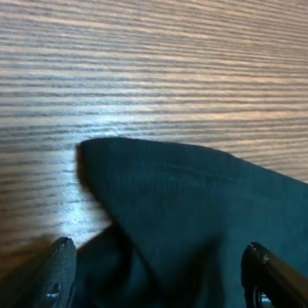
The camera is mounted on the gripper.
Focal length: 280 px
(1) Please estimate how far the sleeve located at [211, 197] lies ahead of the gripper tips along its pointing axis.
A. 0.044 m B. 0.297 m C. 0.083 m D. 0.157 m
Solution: A
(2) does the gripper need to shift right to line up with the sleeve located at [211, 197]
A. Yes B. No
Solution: A
